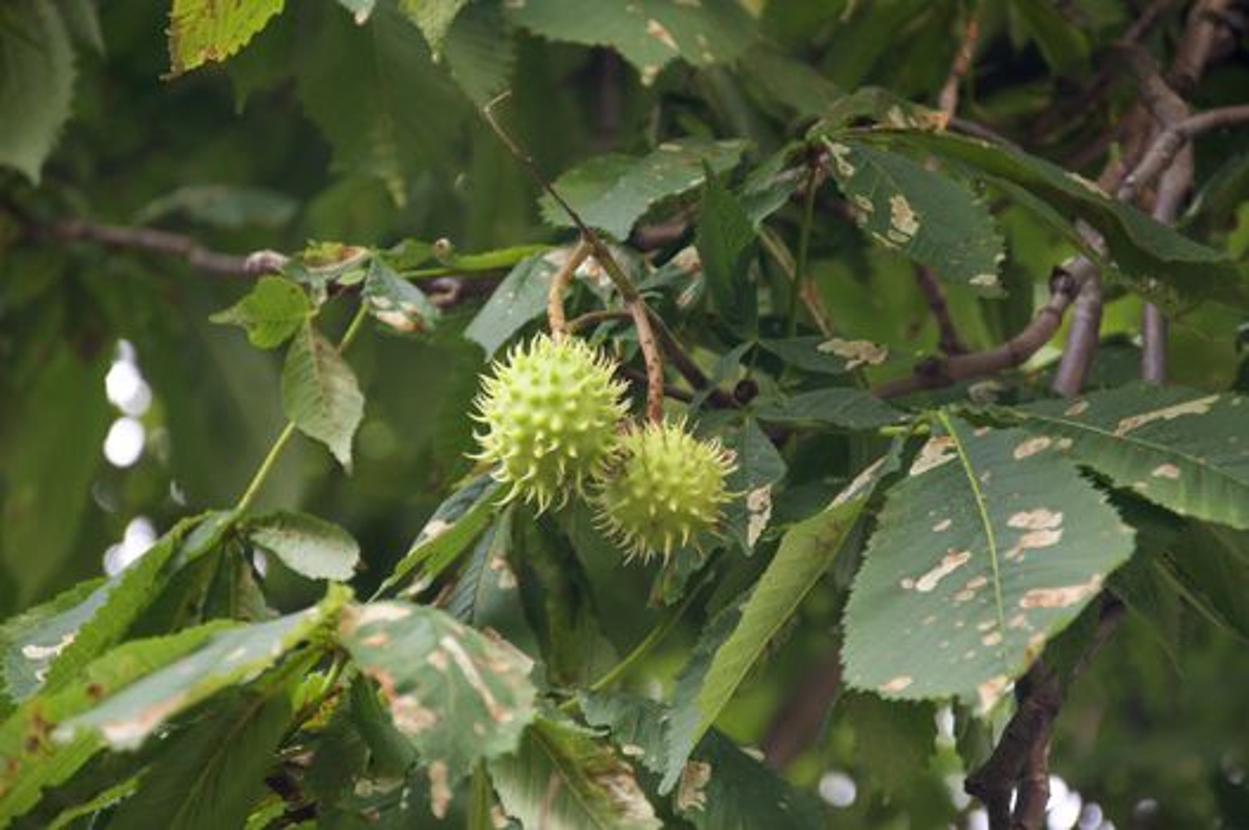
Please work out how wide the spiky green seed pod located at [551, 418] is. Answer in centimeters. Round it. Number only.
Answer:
5
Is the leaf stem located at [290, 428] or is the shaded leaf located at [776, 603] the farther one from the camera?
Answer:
leaf stem
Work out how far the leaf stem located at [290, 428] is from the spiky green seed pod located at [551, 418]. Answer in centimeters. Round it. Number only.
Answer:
15
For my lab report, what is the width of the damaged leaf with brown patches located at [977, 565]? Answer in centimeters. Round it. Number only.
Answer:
9
